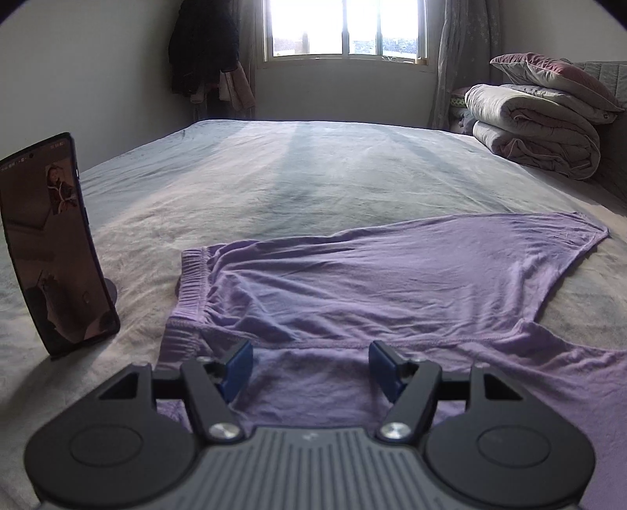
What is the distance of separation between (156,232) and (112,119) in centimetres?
174.7

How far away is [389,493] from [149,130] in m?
2.326

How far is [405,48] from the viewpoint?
187.8 cm

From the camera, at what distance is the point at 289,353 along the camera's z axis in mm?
173

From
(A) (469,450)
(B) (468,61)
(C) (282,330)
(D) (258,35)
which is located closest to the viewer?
(A) (469,450)

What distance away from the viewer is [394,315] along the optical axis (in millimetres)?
205

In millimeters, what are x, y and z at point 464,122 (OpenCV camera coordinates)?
(993, -981, 1497)

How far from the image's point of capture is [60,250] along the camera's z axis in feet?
0.521

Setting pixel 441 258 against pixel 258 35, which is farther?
pixel 258 35

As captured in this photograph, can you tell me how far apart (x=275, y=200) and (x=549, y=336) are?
1.181 ft

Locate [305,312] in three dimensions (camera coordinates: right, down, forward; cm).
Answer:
(-0.3, 2.5, 20.4)

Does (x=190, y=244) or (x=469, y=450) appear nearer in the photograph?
(x=469, y=450)

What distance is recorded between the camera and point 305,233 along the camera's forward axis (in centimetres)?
31.5

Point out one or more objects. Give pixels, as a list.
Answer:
- window [345,28]
- pillow [552,74]
- stand [111,292]

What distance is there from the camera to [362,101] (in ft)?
6.870

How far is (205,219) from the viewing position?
34.4cm

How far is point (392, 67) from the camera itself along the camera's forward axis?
189.5cm

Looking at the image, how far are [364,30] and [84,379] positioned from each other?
2.846m
